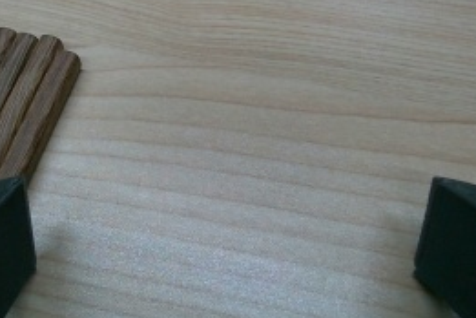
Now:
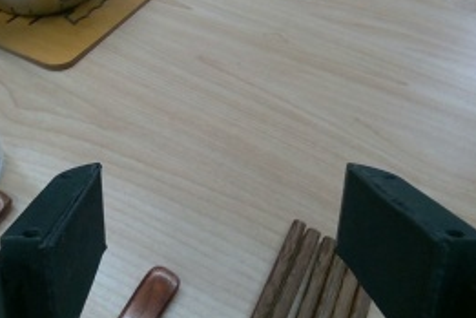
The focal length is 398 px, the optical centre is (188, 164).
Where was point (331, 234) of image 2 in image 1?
[24, 30]
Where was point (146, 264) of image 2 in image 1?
out of view
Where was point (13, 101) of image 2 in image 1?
out of view
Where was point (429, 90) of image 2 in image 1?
out of view
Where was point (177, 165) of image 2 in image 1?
out of view
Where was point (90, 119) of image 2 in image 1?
out of view
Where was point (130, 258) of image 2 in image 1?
out of view
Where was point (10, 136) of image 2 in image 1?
out of view
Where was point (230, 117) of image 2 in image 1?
out of view
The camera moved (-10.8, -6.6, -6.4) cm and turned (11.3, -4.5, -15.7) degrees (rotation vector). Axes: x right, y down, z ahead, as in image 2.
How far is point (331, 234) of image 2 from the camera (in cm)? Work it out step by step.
Same point in image 1: (24, 30)
Lens distortion: small
Without the rotation = (24, 30) rotated by (-11.3, 4.5, 15.7) degrees = (95, 83)
Parallax in x = 95 − 331 = -236 px
Pixels from centre = 95 − 188 = -93 px
Depth = (focal length × move right − pixels from centre × move ahead) ÷ parallax = (398 × (-10.8) − (-93) × (-6.4)) ÷ (-236) = (-4298.4 − 595.2) ÷ (-236) = -4893.6 ÷ (-236) = 20.7 cm
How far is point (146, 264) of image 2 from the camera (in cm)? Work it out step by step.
Same point in image 1: out of view, so can't triangulate
Estimated depth ≈ 18.9 cm
